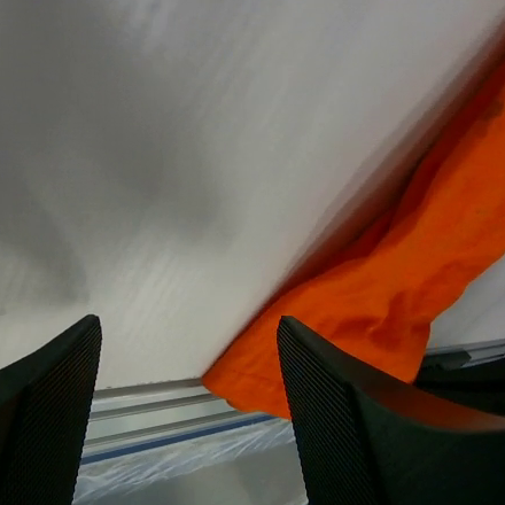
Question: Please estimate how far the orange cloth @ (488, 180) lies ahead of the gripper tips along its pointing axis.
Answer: about 6.8cm

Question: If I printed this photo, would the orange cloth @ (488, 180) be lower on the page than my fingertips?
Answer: no

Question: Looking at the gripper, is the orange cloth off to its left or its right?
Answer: right

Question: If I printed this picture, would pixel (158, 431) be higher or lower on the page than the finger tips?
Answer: lower

